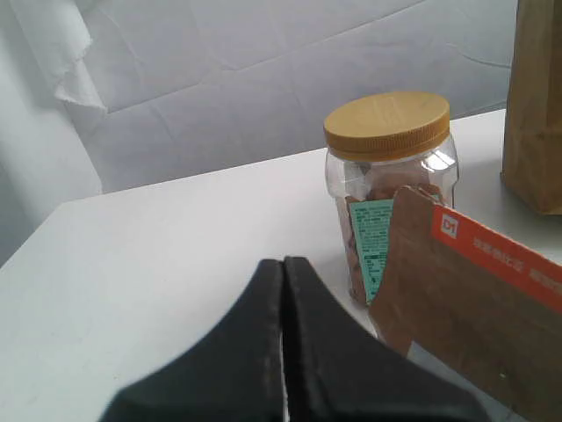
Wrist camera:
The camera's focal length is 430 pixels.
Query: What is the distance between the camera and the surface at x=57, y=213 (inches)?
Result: ~27.3 in
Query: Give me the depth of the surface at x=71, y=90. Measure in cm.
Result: ~75.2 cm
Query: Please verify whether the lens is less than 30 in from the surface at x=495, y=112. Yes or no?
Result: yes
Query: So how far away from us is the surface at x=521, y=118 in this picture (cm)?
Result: ~39.2 cm
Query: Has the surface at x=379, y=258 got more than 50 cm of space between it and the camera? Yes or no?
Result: no
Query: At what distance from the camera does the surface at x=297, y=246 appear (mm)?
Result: ~464 mm
